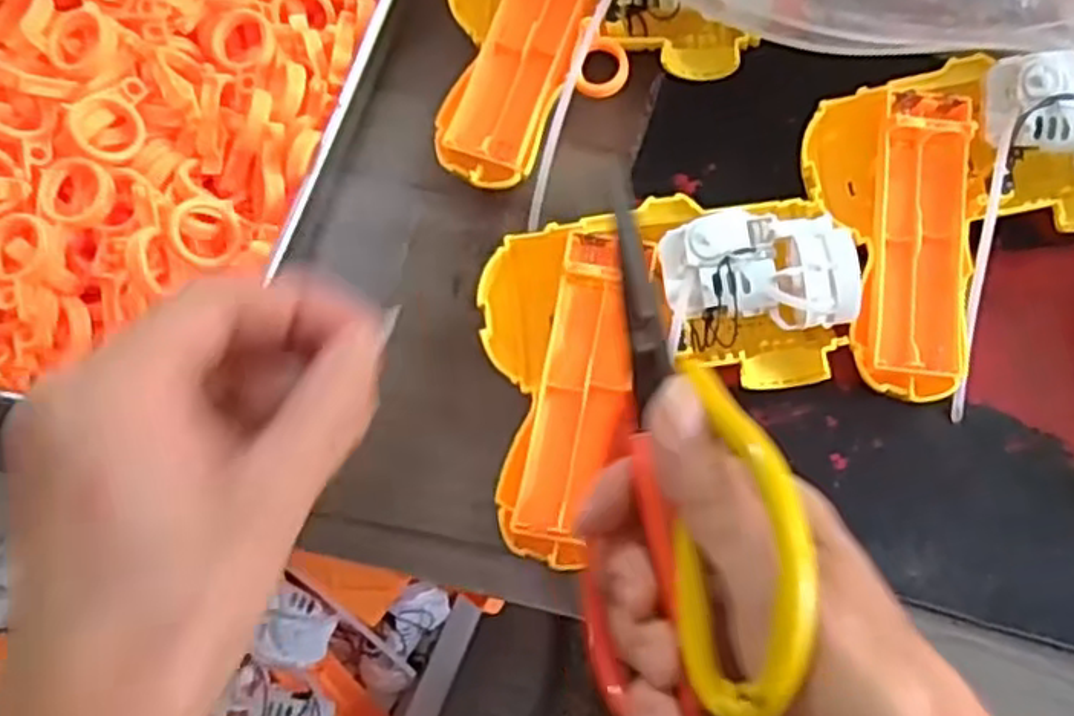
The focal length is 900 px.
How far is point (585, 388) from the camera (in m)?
0.308
